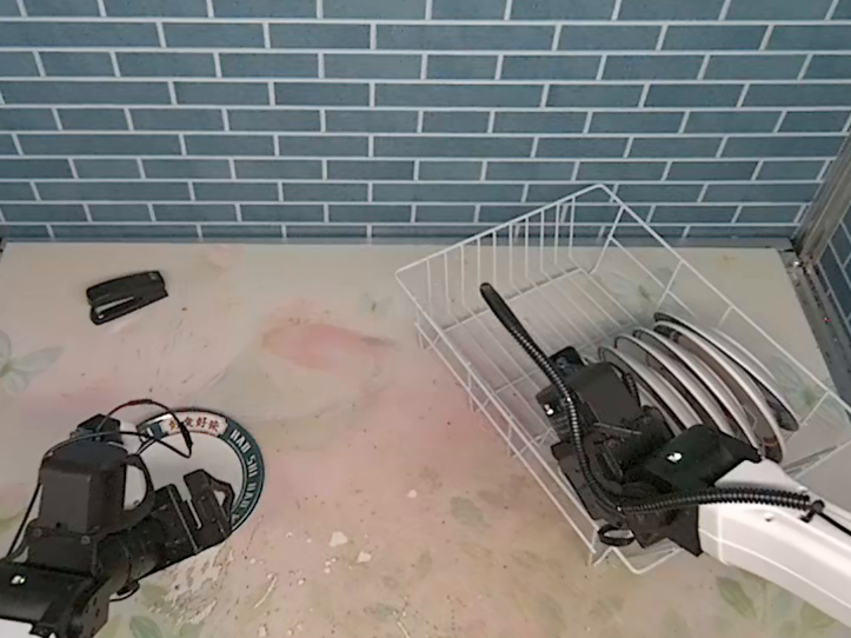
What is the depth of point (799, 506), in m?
0.548
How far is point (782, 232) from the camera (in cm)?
126.9
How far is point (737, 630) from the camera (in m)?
0.891
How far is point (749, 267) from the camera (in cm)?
123.4
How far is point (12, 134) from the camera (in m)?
1.131
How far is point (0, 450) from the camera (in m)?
1.037
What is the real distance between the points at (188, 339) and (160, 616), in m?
0.364
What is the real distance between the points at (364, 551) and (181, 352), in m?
0.362
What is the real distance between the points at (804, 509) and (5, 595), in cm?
52.8
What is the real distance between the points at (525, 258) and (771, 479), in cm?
60.6
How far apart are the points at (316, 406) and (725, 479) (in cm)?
56.7
